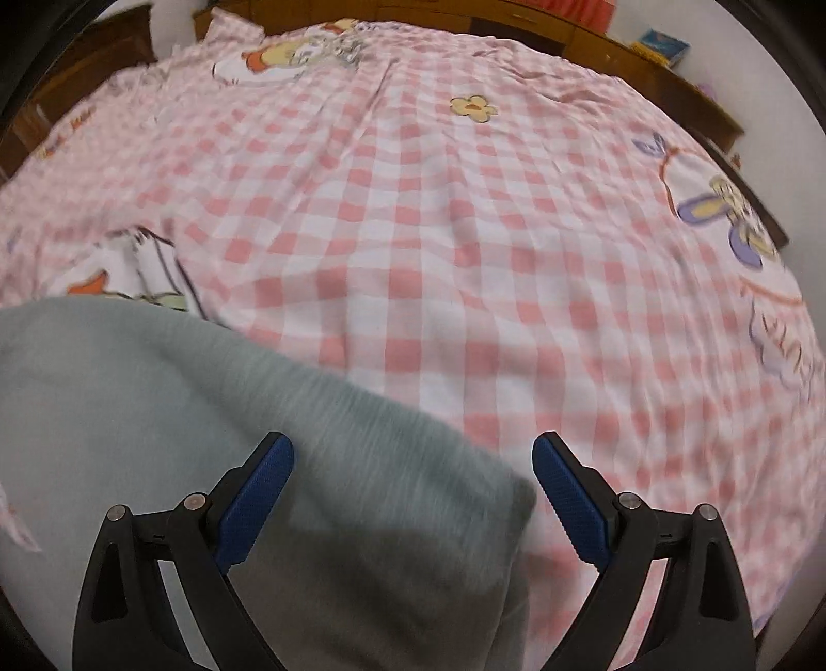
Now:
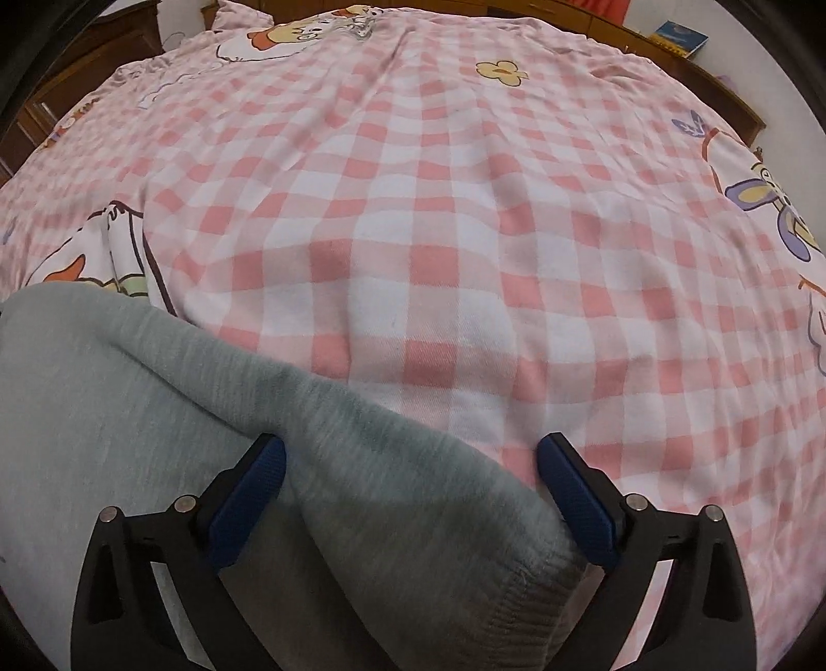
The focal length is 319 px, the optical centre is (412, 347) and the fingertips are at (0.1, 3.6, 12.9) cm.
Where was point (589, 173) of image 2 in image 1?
[536, 207]
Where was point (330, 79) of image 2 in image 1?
[324, 121]
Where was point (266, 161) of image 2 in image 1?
[276, 203]
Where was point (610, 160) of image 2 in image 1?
[559, 192]
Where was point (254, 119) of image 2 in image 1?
[261, 158]
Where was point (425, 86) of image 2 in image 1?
[404, 129]
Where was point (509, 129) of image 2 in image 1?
[471, 171]
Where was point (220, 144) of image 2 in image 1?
[232, 180]
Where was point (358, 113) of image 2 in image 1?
[347, 156]
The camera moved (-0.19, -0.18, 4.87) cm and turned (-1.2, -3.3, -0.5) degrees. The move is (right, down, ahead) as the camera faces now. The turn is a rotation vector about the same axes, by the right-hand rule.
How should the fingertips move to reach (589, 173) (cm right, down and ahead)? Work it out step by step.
In image 1: (536, 207)
Lens distortion: too large to triangulate
Depth ≈ 14.3 cm
Right of the camera ≈ 10.2 cm
Down from the camera ≈ -10.1 cm
From the fingertips = (right, down, depth) - fingertips = (10.2, -10.1, 14.3) - (0.1, 3.6, 12.9) = (10.1, -13.7, 1.4) cm
Would the fingertips close on that exact spot? no
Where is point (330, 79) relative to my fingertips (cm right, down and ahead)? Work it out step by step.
In image 1: (324, 121)
Lens distortion: too large to triangulate
Depth ≈ 17.4 cm
Right of the camera ≈ -6.3 cm
Down from the camera ≈ -20.6 cm
From the fingertips = (right, down, depth) - fingertips = (-6.3, -20.6, 17.4) - (0.1, 3.6, 12.9) = (-6.4, -24.2, 4.5) cm
Would the fingertips close on that exact spot? no
